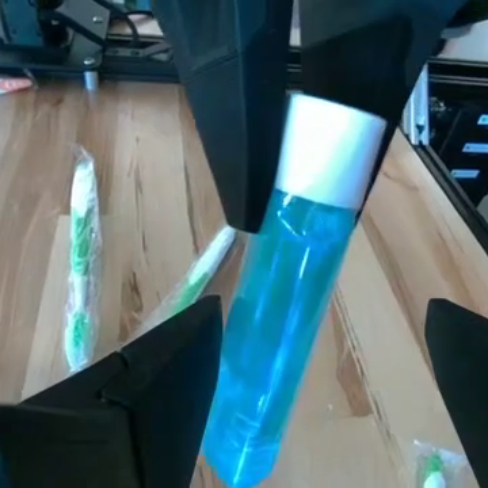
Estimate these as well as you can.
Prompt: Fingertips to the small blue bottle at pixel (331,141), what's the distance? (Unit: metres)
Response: Distance is 0.046 m.

